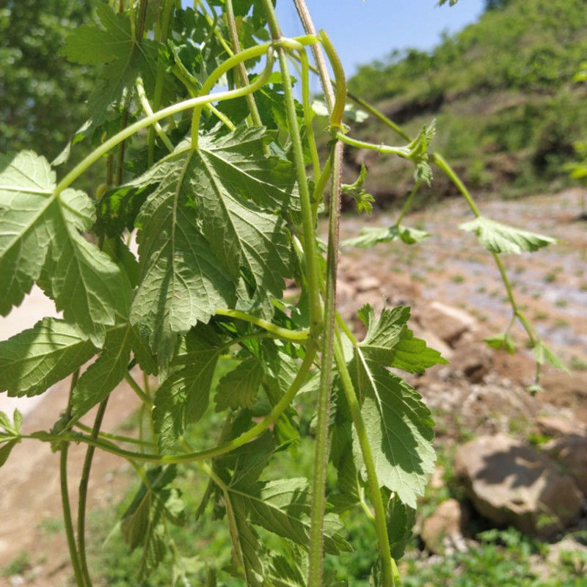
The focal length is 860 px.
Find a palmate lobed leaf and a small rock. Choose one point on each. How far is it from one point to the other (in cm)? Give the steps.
Palmate lobed leaf: at (210, 233), depth ≈ 38.1 cm
Small rock: at (516, 485), depth ≈ 168.1 cm
Difference in the image plane ≈ 62.0 cm
Depth difference = 168.1 - 38.1 = 130.0 cm
Total distance = √(difference in the image plane² + depth difference²) = √(62.0² + 130.0²) = 144.0 cm
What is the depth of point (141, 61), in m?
0.45
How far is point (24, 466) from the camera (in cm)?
242.6
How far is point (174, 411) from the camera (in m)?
0.41
